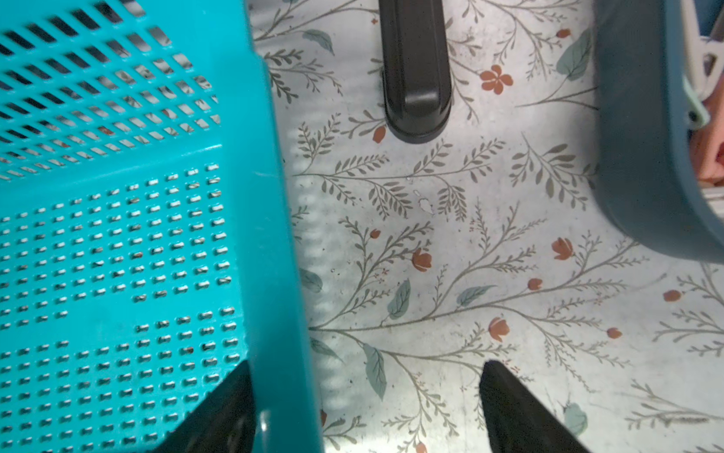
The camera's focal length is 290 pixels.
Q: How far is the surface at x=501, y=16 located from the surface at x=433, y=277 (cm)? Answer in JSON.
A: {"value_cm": 16.3}
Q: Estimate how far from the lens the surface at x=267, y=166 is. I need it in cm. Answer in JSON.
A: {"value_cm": 9.0}
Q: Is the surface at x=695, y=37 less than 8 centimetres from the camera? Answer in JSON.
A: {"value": false}
